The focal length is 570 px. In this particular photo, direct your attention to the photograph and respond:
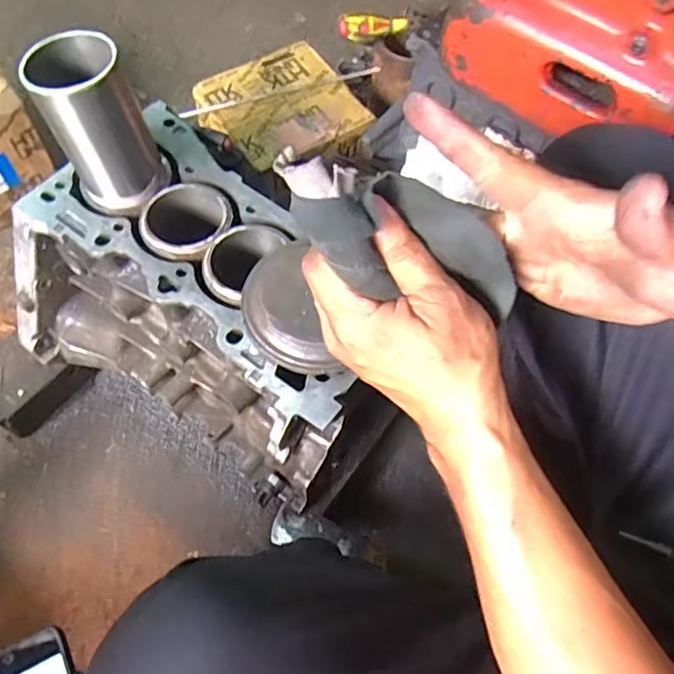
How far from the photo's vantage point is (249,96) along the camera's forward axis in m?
0.775

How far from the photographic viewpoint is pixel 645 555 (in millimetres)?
350

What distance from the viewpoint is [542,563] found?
271 millimetres

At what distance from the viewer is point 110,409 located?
743 millimetres

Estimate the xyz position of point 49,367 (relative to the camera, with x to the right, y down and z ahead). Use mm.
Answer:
(-351, 38, 703)

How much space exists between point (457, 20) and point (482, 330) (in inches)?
18.51

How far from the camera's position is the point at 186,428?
73.3 cm

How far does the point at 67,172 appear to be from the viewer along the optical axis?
0.565 meters

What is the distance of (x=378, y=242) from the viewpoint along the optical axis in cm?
27.3

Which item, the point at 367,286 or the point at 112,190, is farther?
the point at 112,190

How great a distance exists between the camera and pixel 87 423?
73.6 cm

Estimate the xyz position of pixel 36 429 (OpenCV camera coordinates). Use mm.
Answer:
(-373, 115, 714)

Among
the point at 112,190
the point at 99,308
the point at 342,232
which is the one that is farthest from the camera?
the point at 99,308

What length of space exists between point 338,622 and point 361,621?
1.3cm

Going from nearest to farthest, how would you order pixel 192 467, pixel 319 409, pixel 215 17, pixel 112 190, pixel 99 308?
1. pixel 319 409
2. pixel 112 190
3. pixel 99 308
4. pixel 192 467
5. pixel 215 17

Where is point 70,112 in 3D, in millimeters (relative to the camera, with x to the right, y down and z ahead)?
(-216, -182, 467)

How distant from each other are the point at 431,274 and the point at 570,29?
434mm

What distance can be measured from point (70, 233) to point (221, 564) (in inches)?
14.74

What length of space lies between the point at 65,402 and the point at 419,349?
0.623 m

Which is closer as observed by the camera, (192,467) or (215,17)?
(192,467)

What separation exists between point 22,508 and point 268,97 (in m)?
0.604

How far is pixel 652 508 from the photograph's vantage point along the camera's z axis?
1.170 feet

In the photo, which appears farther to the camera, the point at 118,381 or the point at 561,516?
the point at 118,381
